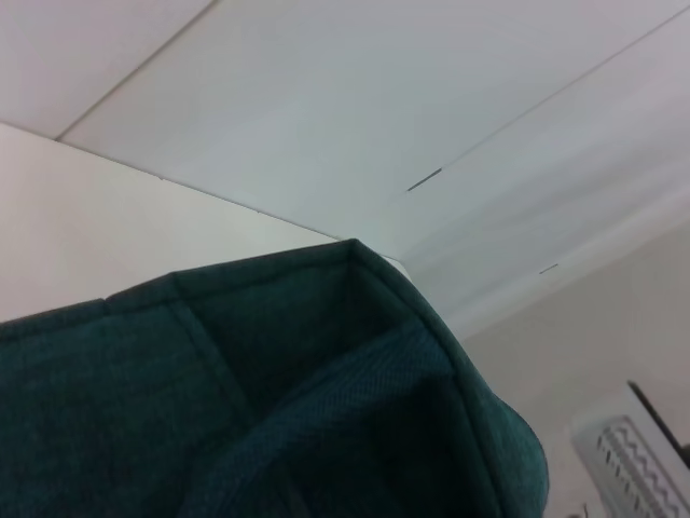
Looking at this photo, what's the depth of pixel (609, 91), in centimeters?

approx. 69.4 cm

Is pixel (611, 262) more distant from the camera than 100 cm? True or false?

true

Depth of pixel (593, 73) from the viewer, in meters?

approx. 0.643 m

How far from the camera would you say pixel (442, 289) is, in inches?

approx. 46.6 in

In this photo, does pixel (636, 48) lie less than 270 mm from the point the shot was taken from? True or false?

false

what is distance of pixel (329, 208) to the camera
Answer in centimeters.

approx. 67.7 cm

